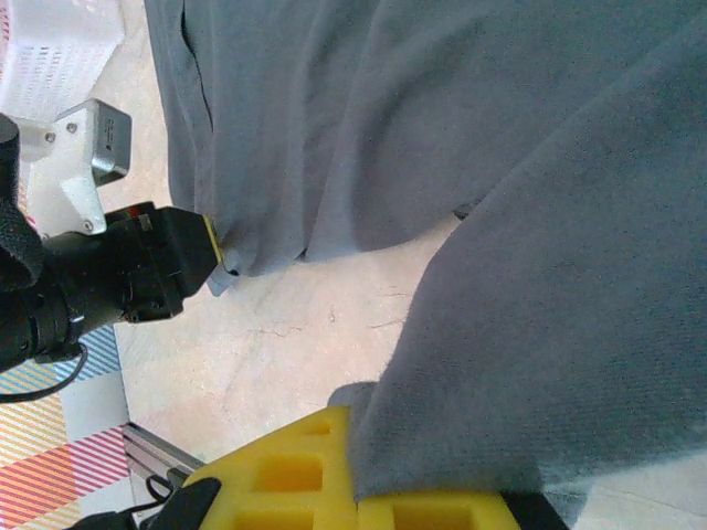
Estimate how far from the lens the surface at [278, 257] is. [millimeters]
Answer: 291 millimetres.
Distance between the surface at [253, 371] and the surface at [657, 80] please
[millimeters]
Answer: 325 millimetres.
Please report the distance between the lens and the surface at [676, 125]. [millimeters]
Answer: 116 millimetres.
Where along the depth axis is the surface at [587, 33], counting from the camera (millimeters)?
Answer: 153 millimetres.
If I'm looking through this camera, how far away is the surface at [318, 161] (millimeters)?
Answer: 253 millimetres.
